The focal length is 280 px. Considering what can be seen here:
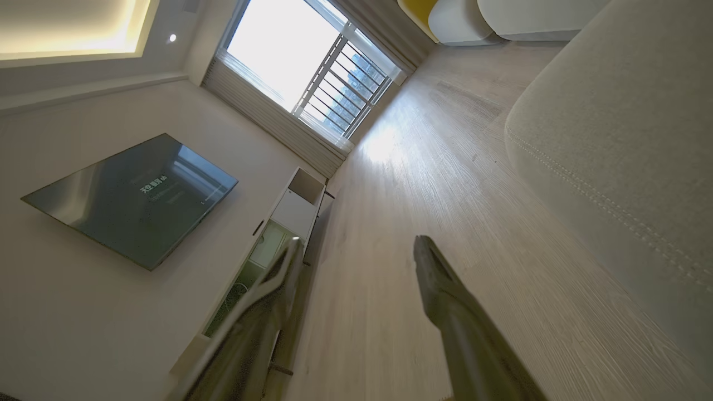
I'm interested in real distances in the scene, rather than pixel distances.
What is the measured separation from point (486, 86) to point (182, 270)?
1.954 m

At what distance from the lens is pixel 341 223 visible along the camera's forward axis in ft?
6.934

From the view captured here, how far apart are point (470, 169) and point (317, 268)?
4.346 ft

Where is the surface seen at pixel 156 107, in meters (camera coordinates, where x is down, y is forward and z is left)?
(-0.885, 2.575, 1.887)

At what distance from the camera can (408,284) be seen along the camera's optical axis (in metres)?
0.981

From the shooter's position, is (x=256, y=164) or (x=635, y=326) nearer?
(x=635, y=326)

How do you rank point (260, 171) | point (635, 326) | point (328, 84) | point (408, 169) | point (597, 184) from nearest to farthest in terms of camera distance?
point (597, 184) → point (635, 326) → point (408, 169) → point (260, 171) → point (328, 84)

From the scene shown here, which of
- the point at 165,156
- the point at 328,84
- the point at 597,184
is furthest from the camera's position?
the point at 328,84

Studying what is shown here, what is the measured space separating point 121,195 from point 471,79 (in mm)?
2182

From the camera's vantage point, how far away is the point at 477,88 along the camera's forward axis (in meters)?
1.439

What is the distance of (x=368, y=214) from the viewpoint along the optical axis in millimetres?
1743

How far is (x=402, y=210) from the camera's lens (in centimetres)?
137.0

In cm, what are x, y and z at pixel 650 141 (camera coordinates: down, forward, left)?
(-4.5, 20.0, -22.3)

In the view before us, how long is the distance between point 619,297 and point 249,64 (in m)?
3.846

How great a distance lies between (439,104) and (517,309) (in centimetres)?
147.6

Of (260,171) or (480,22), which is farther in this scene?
(260,171)

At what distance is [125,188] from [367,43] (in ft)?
9.282

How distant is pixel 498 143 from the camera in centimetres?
100.9

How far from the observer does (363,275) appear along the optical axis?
4.355 feet

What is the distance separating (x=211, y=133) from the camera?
2.763 meters

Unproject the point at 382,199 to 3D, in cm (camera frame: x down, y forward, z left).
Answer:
(-0.7, 167.1, -16.5)

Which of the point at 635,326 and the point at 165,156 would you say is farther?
the point at 165,156

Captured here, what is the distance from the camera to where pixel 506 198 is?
81.8 centimetres
